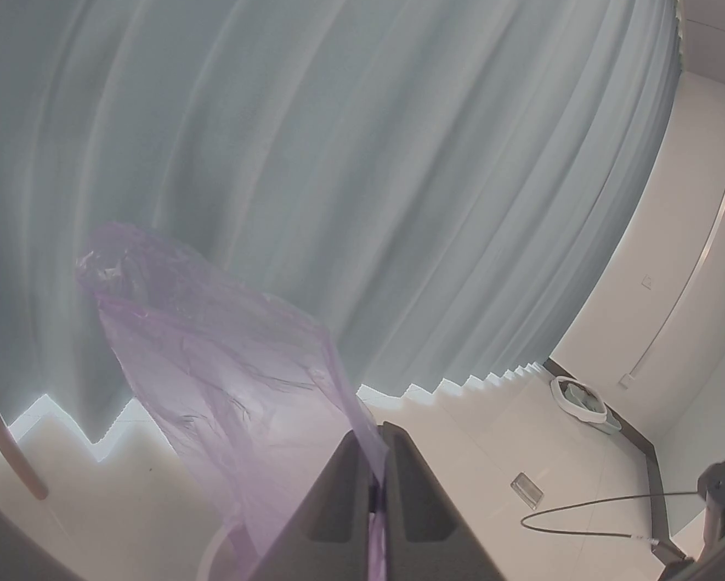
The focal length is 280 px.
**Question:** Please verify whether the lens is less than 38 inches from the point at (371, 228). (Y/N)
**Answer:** Y

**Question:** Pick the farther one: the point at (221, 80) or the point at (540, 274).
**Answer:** point at (540, 274)

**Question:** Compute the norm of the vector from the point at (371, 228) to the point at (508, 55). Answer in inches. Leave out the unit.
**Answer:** 18.4

